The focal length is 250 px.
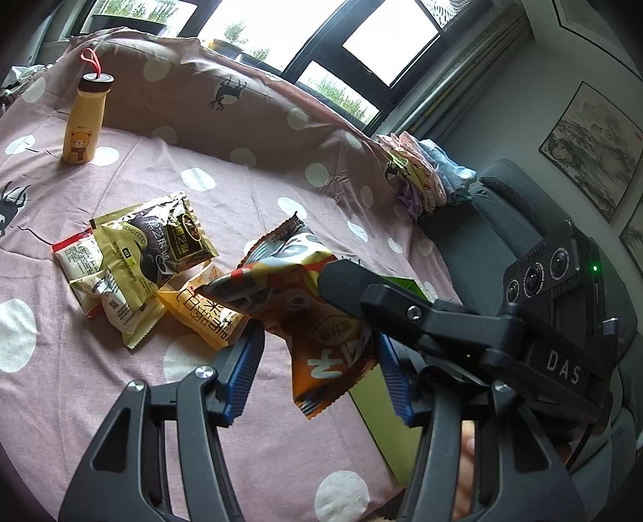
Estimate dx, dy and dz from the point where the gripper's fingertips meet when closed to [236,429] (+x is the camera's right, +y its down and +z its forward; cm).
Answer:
(-7.1, 10.4, 3.1)

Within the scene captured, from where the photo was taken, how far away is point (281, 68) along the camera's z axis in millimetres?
995

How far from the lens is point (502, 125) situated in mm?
1030

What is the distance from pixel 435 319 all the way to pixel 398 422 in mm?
200

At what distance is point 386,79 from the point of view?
1186 mm

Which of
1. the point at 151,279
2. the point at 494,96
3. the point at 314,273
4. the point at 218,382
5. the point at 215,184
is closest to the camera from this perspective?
the point at 218,382

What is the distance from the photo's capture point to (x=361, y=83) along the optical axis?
3.802 feet

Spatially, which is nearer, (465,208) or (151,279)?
(151,279)

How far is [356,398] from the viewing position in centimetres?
24.8

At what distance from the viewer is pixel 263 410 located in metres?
0.189

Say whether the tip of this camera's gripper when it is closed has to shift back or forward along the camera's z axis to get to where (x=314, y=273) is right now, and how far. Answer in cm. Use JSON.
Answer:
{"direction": "back", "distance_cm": 2.9}

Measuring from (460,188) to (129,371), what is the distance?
1069 millimetres

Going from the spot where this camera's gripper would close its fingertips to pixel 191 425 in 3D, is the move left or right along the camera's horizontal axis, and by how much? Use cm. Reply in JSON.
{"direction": "left", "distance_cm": 3.6}

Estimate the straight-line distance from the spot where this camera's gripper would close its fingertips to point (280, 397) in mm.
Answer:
129

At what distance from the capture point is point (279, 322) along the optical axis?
113 mm

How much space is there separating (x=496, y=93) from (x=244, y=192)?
1710 millimetres

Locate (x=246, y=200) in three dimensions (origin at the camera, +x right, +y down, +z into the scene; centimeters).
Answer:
(-13.8, -11.2, 42.1)

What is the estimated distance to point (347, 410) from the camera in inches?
9.29

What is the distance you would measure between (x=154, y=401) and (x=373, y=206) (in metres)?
0.780

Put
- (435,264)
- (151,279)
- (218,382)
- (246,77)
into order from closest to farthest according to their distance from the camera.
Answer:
(218,382) < (151,279) < (246,77) < (435,264)

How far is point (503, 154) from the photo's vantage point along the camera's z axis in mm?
1053

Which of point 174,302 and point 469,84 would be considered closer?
point 174,302

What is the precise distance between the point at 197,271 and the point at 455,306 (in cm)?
26.4

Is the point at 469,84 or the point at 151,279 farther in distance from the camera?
the point at 469,84

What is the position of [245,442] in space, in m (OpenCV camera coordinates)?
(-0.064, 0.149, 0.156)

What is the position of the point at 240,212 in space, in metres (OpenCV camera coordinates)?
(-0.136, -0.084, 0.387)

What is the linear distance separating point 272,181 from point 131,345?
0.467 meters
